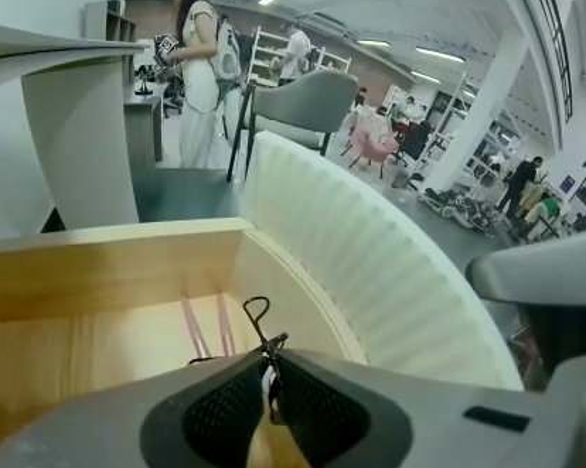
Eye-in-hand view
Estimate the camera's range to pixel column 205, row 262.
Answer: 17.2 centimeters
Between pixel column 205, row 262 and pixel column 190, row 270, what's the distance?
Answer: 1.6 centimeters
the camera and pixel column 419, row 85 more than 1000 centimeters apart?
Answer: No
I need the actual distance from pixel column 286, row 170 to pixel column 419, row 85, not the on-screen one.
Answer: 725.4 centimeters
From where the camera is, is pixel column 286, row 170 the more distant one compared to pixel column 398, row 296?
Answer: Yes
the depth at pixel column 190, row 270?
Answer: 16.9 centimeters
